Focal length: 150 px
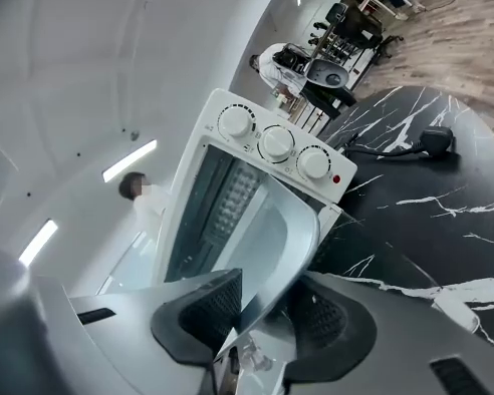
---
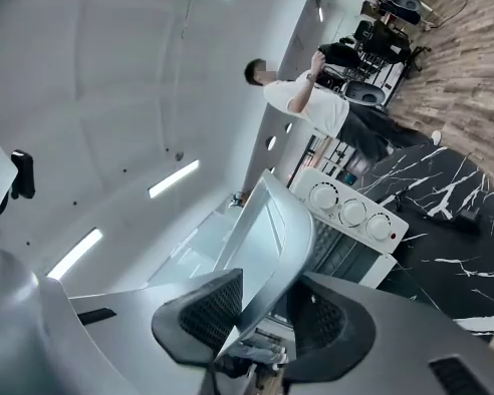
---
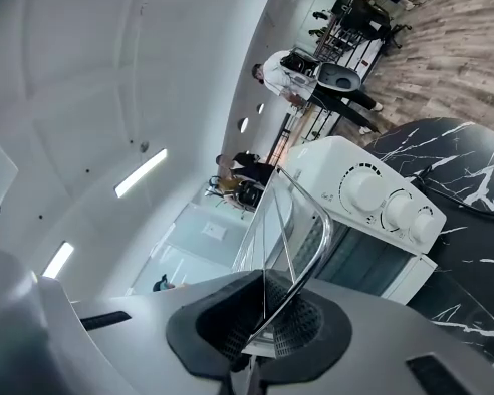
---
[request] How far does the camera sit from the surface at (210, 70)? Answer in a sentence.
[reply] The camera is 237.4 cm from the surface at (210, 70).
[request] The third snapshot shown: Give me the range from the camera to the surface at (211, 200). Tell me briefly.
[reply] Approximately 395.4 cm.
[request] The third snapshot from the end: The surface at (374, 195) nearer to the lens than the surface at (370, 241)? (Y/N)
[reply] N
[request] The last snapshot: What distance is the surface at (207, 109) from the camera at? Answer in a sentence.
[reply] I'd estimate 298.9 cm.
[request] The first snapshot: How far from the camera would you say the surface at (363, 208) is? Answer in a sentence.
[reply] It's roughly 18.2 cm from the lens.
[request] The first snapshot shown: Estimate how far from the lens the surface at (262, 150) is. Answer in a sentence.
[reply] It's about 20.1 cm away.
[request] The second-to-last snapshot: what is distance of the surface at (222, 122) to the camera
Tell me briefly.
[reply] Roughly 346.2 cm from the viewpoint.
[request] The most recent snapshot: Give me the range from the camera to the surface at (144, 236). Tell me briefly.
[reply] Maybe 281.8 cm.
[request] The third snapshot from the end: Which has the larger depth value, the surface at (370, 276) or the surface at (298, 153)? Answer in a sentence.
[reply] My answer is the surface at (298, 153).
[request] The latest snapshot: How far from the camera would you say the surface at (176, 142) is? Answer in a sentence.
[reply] It's roughly 361.5 cm from the lens.
